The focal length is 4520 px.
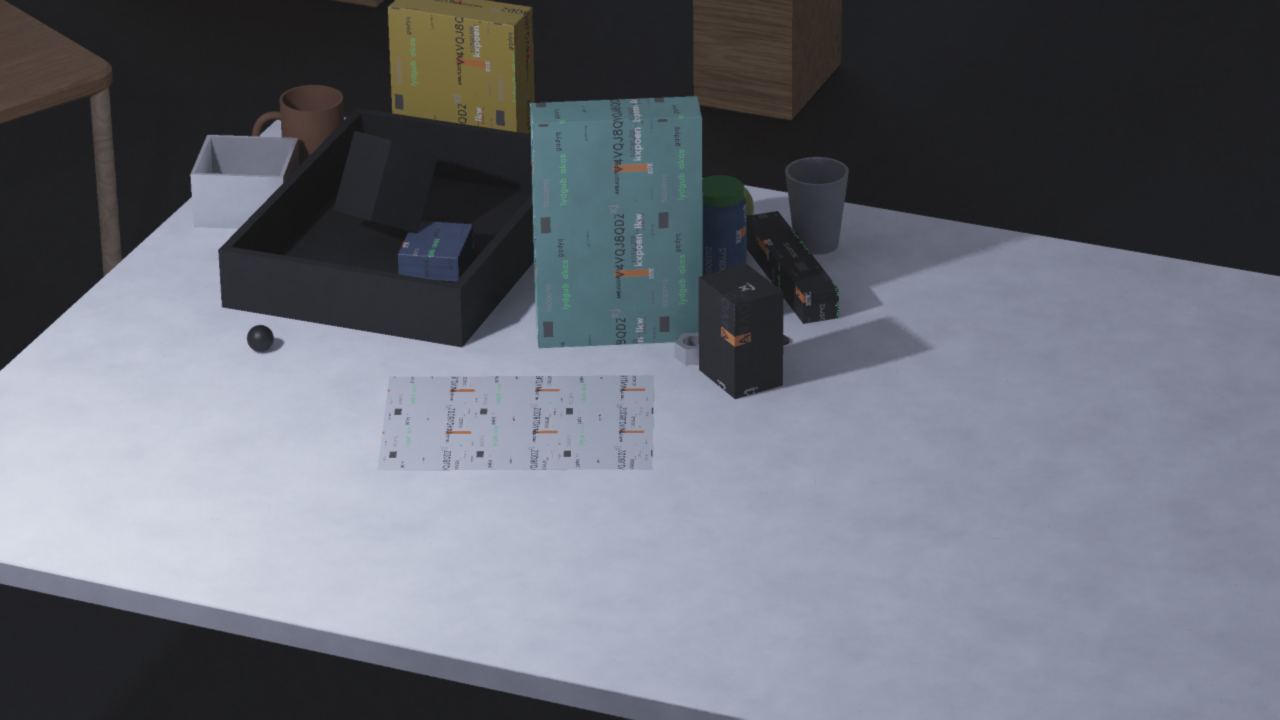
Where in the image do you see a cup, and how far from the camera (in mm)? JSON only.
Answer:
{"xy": [817, 201], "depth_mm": 5273}

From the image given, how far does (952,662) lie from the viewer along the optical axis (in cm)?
453.0

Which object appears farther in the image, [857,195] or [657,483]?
[857,195]

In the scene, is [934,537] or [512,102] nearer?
[934,537]

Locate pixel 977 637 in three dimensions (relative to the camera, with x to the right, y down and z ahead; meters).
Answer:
(0.342, 0.281, 4.571)

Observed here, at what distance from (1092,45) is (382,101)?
1191mm

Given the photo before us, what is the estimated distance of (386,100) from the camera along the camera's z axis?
7382 millimetres

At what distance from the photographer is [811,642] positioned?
14.982 ft

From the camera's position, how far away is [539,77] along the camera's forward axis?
24.453ft

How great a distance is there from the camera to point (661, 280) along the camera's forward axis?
5090 millimetres

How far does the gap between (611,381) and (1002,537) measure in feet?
1.770

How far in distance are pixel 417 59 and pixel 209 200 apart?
319 mm

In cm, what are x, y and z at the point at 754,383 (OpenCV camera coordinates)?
(12.7, 2.6, 501.5)

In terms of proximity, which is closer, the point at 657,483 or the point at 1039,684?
the point at 1039,684

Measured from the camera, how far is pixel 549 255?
506.5cm

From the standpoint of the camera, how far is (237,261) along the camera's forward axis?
5.179 m

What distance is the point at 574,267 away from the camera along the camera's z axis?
16.649 ft

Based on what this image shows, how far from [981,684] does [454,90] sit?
4.323 ft
